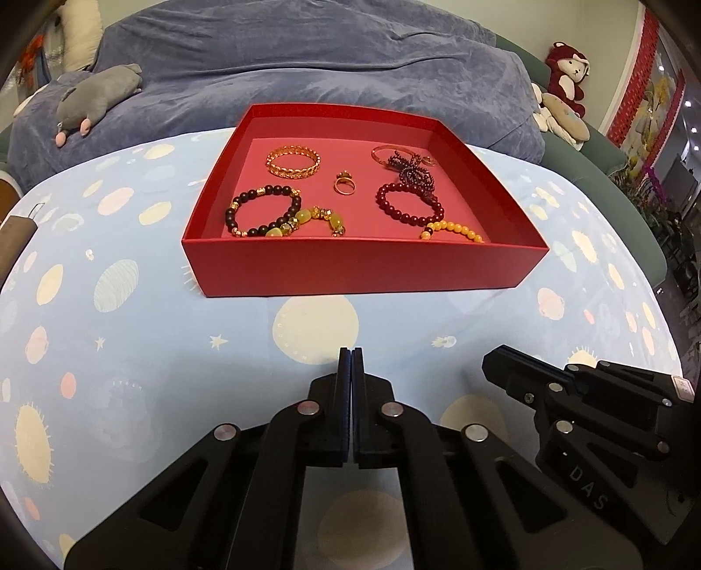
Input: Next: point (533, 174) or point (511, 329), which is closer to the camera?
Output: point (511, 329)
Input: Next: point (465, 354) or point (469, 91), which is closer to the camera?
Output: point (465, 354)
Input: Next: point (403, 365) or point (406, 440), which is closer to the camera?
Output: point (406, 440)
